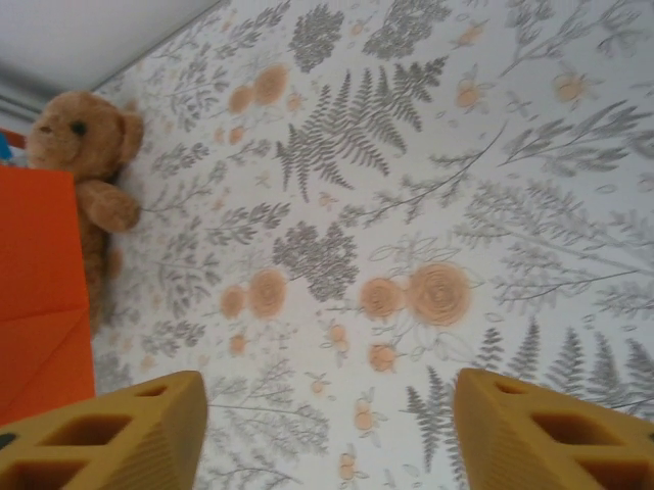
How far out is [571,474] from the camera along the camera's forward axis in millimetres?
55

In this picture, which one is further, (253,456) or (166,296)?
(166,296)

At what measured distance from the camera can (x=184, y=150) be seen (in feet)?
1.450

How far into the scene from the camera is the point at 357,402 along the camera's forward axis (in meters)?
0.273

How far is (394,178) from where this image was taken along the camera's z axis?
284 millimetres

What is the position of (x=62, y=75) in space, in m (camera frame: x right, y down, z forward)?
(-0.411, -0.263, 0.618)

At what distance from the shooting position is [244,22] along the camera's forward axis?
41.4 centimetres

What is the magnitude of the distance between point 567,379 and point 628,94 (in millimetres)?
153

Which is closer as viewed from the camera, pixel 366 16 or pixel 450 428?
pixel 450 428

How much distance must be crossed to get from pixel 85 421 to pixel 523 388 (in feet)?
0.274

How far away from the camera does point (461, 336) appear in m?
0.240

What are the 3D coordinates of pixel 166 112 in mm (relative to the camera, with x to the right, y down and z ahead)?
(-193, -157, 477)

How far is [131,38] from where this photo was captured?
541 millimetres

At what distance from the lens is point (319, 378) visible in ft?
0.964

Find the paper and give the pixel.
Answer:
(36,286)

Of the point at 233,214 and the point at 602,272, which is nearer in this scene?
the point at 602,272

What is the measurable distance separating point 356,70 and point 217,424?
31.8 cm

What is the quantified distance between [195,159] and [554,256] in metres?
0.351
